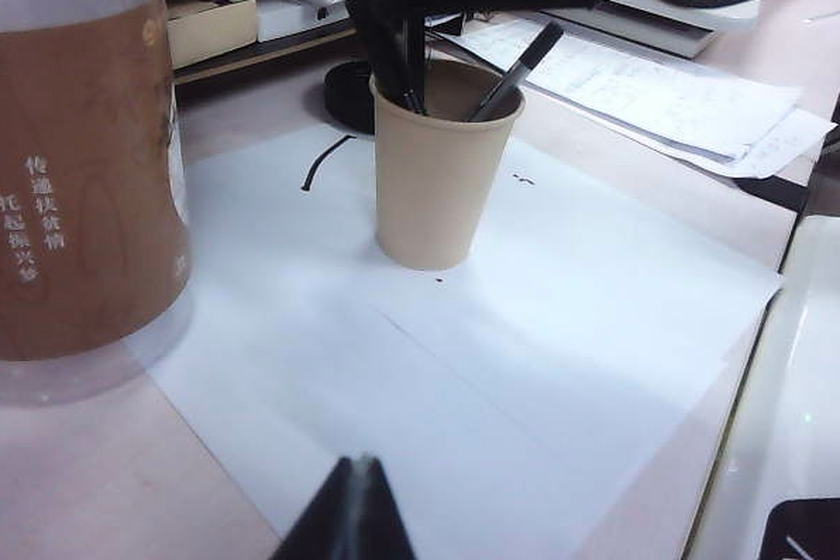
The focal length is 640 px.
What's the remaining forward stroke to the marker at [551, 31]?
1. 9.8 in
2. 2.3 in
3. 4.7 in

1

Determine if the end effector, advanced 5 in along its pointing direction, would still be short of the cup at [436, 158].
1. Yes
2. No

1

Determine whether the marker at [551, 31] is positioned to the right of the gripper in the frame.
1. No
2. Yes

2

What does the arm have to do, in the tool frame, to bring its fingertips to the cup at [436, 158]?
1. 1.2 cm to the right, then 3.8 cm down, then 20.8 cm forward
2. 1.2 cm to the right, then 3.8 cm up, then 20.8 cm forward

1

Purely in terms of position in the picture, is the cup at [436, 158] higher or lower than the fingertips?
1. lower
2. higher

2

